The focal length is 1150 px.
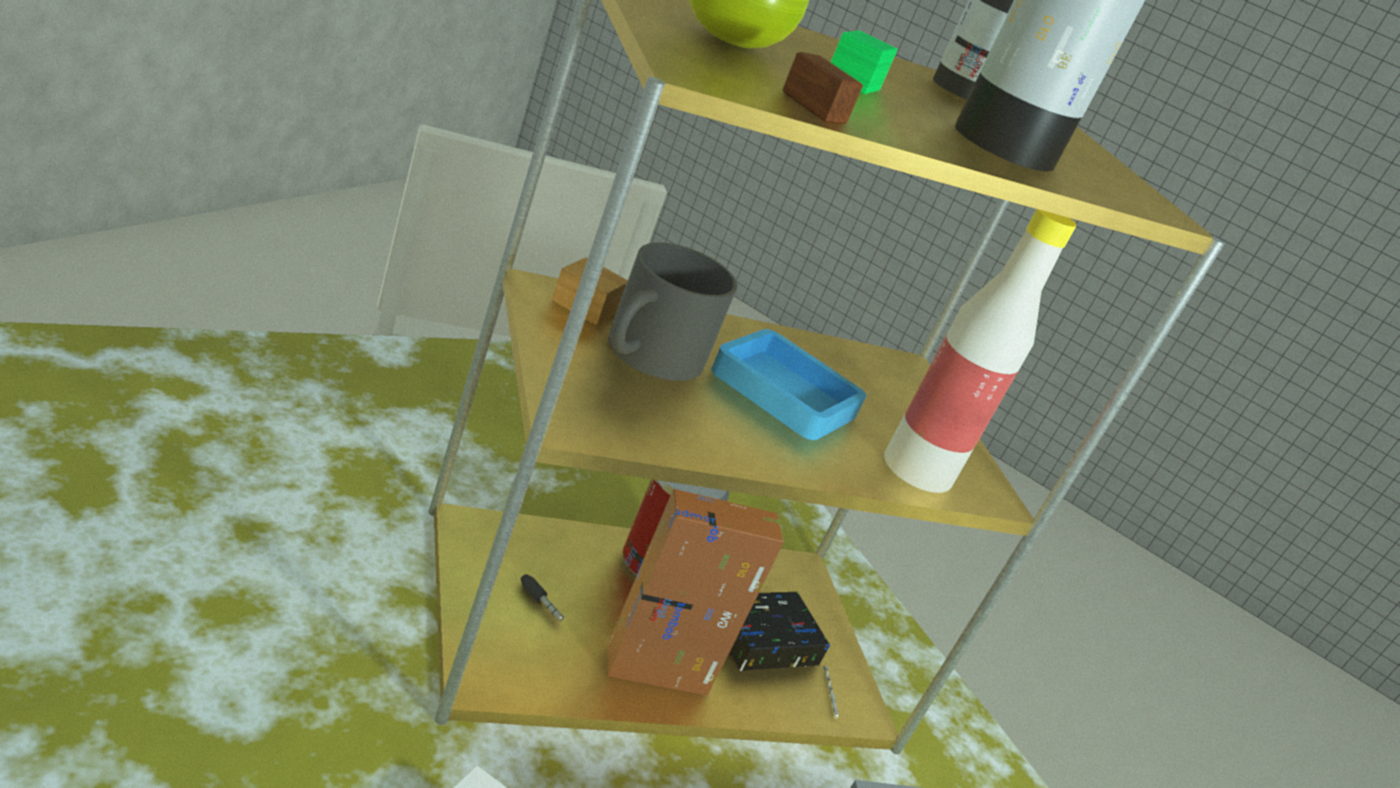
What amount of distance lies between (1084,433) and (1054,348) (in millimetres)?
263

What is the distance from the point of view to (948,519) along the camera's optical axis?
899 millimetres

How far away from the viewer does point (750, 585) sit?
0.947 m

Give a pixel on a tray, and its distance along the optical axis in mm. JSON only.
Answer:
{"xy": [788, 383], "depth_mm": 972}

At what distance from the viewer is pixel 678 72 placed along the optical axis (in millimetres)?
679

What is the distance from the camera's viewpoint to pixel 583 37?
3.814m

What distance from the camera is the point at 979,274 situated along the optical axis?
3350 millimetres

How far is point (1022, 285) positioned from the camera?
2.730 feet

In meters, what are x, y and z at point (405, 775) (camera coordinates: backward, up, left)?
(-0.854, -0.283, 0.218)

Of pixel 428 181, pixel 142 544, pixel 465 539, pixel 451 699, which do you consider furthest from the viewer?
pixel 428 181

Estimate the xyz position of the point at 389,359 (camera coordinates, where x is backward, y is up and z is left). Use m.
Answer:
(-1.300, 0.039, 0.350)

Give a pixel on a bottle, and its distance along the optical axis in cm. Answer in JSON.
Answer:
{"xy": [976, 362], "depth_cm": 85.1}

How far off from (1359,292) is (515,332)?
8.748ft

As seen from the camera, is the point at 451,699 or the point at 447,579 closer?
the point at 451,699

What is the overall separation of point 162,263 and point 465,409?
210.1 centimetres

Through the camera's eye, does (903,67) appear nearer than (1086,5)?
No

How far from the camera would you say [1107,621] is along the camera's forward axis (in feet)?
9.621

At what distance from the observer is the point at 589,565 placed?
3.621 ft

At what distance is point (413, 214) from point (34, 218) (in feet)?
4.339
